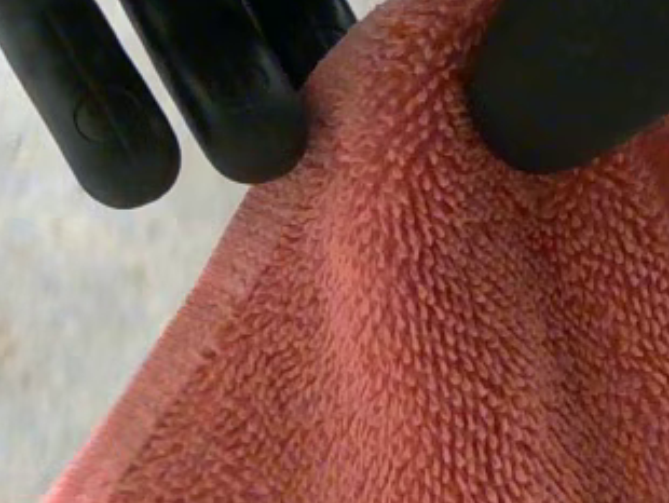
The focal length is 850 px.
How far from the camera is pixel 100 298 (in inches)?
26.22

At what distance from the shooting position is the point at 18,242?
661mm

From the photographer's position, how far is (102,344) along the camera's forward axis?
0.661 m

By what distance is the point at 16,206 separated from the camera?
0.664m

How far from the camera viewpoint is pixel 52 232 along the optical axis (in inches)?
26.24

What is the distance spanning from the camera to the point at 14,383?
0.646m

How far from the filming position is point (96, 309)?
66.4cm
